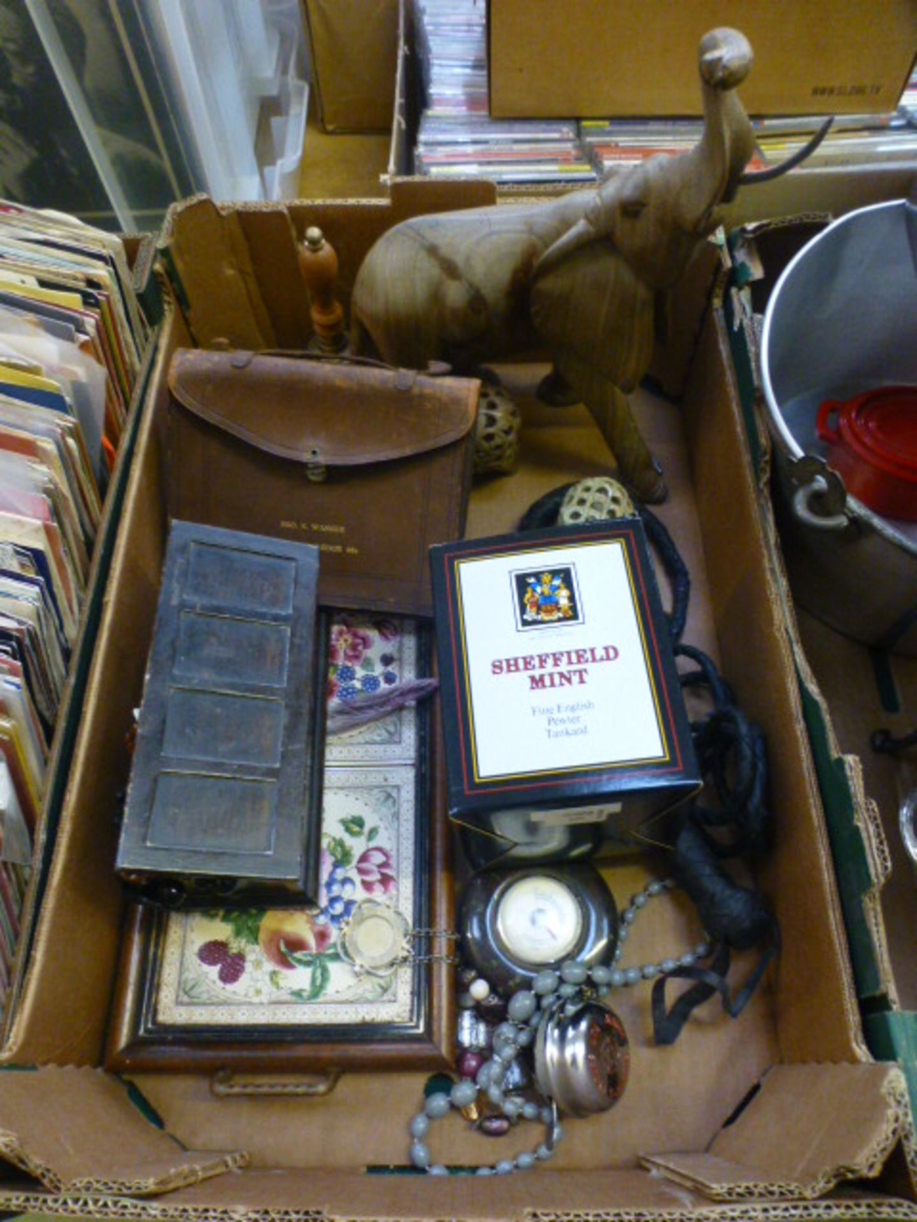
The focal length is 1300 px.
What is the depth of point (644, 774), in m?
0.61
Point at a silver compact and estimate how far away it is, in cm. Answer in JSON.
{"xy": [582, 1057], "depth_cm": 63.0}
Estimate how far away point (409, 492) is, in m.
0.74
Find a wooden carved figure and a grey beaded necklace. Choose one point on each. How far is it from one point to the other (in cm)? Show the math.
Wooden carved figure: pixel (567, 266), depth ≈ 70.7 cm
Grey beaded necklace: pixel (550, 1050), depth ≈ 64.0 cm
Difference in the image plane ≈ 40.4 cm
Depth difference = 70.7 - 64.0 = 6.7 cm
Distance = √(difference in the image plane² + depth difference²) = √(40.4² + 6.7²) = 41.0 cm
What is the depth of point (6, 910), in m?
0.64
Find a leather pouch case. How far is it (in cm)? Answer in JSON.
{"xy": [325, 463], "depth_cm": 72.6}
